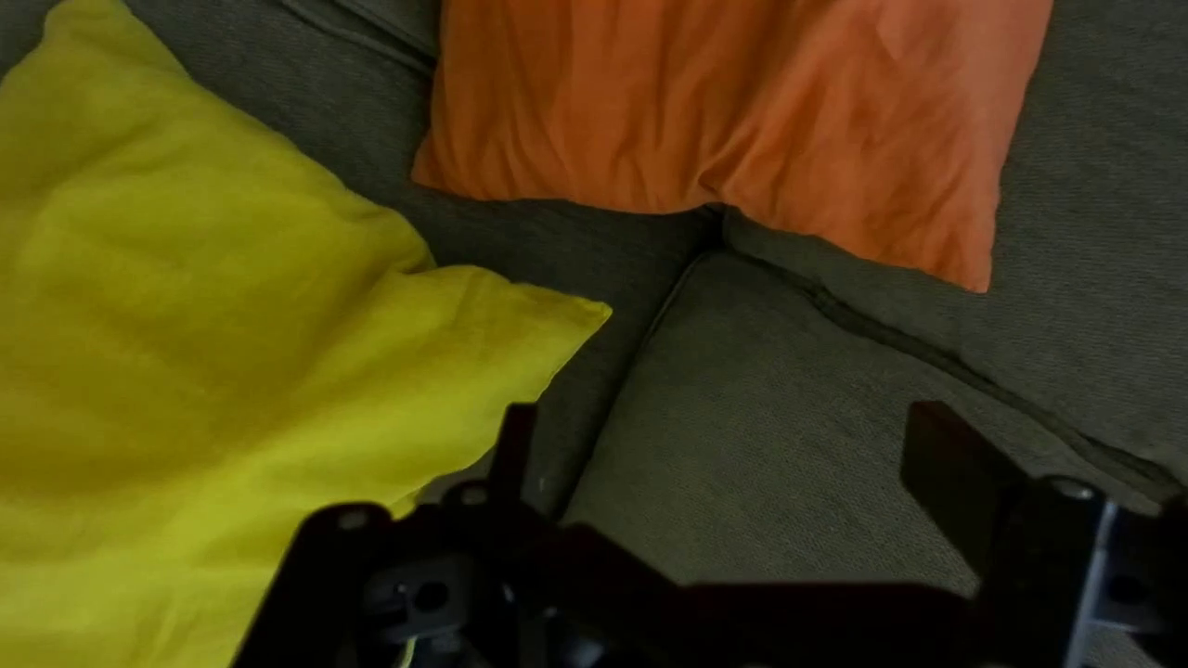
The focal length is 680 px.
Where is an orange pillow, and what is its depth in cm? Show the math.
Location: (734, 101)
Endpoints: (440, 39), (1008, 145)
Size in the image = √((1008 − 440)² + (145 − 39)²) = 578 px
Real size ≈ 36.7 cm
Distance from the camera = focal length × real size / size in the image = 680 × 36.7 / 578 = 43.2 cm
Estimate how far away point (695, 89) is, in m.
0.41
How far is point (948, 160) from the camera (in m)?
0.40
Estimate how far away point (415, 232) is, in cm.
48.4
